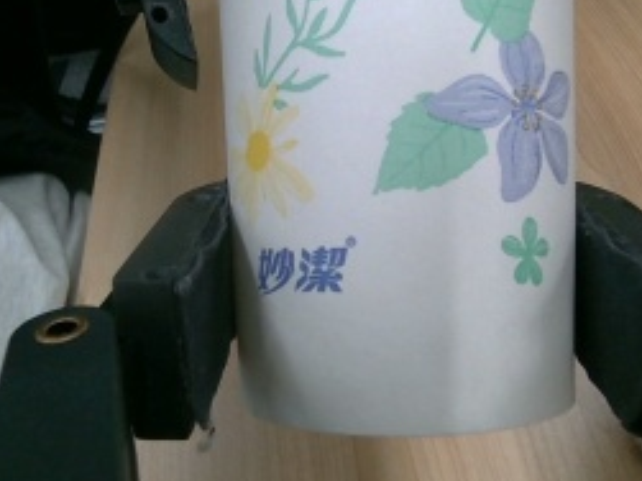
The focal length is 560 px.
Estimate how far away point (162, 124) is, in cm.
32.9
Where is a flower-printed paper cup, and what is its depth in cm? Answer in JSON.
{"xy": [402, 165], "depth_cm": 7.1}
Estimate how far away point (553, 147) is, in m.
0.076
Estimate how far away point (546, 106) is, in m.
0.075
